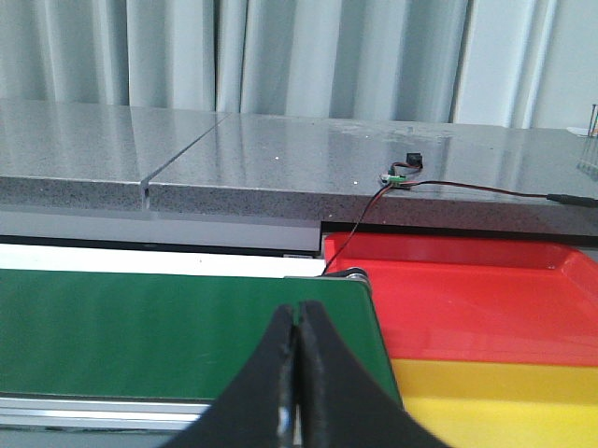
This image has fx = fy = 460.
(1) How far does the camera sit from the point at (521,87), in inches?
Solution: 46.2 in.
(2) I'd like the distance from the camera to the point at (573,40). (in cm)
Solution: 112.7 cm.
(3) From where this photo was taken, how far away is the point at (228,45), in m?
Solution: 1.161 m.
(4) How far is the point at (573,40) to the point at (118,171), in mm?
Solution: 1106 mm.
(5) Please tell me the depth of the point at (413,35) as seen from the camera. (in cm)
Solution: 117.5 cm.
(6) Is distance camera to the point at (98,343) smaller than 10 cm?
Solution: No.
